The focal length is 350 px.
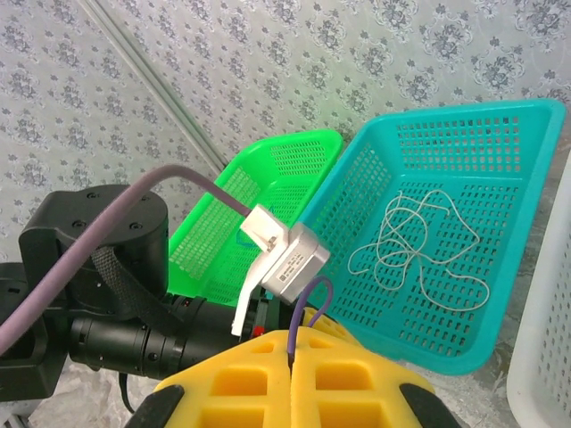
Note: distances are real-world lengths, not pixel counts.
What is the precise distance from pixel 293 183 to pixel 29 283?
0.579 metres

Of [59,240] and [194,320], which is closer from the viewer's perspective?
[59,240]

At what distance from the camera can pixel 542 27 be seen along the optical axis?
1.426 feet

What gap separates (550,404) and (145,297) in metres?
0.284

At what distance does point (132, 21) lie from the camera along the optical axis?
76.2 centimetres

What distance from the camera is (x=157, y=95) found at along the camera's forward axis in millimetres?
875

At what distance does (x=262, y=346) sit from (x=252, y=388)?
0.010 meters

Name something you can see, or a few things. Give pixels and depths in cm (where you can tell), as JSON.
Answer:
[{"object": "thin dark purple cable", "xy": [293, 323]}, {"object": "white cable", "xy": [420, 236]}, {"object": "teal basket", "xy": [526, 116], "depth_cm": 41.7}]

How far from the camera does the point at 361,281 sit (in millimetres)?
482

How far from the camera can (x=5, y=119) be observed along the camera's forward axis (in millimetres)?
654

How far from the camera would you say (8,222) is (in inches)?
25.99

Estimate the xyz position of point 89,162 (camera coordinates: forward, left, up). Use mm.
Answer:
(766, 436, 115)

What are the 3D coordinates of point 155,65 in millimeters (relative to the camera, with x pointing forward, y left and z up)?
(838, 317, 361)

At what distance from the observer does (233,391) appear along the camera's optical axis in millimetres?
73

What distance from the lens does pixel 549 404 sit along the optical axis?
0.799ft

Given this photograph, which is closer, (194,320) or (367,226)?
(194,320)

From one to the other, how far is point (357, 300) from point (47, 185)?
656mm

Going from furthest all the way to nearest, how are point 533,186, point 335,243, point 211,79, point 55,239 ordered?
point 211,79 > point 335,243 > point 533,186 > point 55,239
